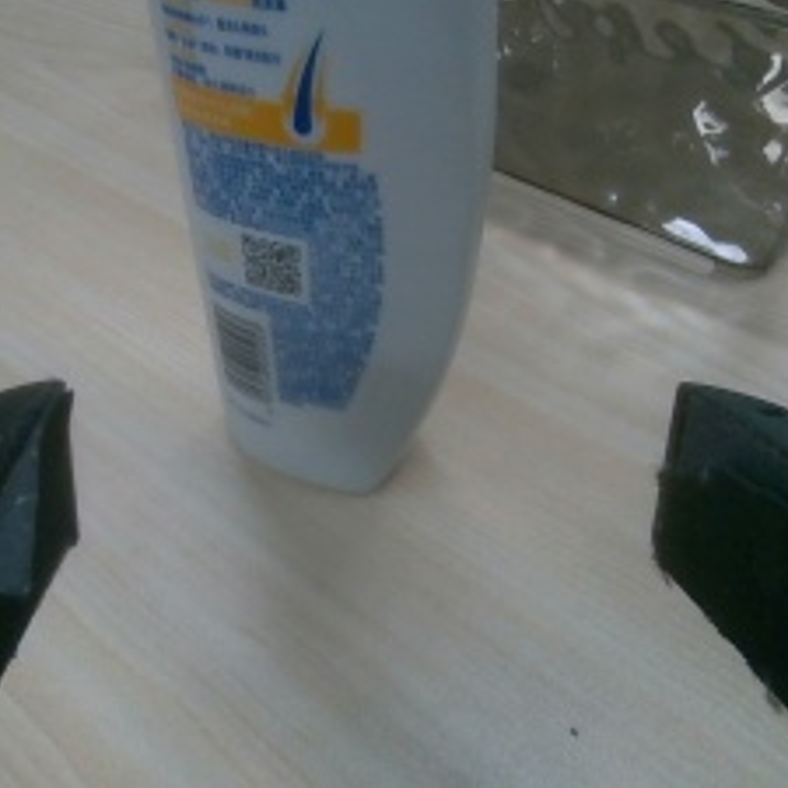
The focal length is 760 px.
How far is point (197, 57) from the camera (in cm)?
12.1
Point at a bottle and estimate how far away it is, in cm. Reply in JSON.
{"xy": [327, 43], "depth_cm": 11.1}
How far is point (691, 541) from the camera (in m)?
0.090
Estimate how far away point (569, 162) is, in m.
0.256
